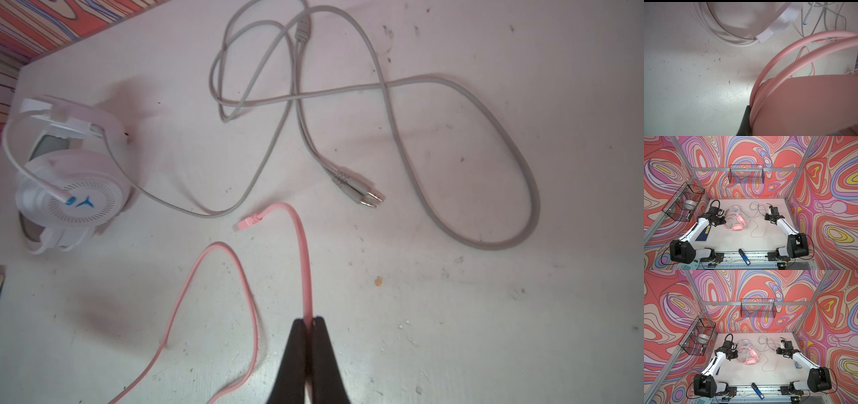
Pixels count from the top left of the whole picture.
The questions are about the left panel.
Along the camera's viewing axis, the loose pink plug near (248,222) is 10 inches out.
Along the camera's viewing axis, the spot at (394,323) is 7 inches out.
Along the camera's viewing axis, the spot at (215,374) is 9 inches out.
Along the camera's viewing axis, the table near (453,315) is 7 inches out.
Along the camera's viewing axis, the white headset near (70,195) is 9 inches out.
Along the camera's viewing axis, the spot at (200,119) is 12 inches out.
